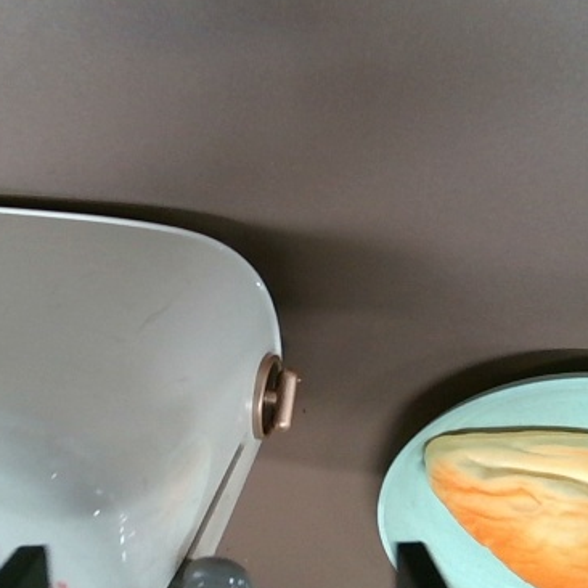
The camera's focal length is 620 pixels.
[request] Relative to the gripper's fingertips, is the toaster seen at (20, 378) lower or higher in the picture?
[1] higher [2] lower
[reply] 1
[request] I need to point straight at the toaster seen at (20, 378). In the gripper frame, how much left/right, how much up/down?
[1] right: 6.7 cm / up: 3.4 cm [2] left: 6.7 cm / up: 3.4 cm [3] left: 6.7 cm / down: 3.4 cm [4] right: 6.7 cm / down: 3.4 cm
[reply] 2
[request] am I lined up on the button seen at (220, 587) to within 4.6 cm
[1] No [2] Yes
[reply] 2
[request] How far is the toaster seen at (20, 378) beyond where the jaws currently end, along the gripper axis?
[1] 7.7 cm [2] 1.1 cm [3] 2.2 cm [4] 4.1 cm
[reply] 4
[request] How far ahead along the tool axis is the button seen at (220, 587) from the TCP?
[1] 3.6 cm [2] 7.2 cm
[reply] 1
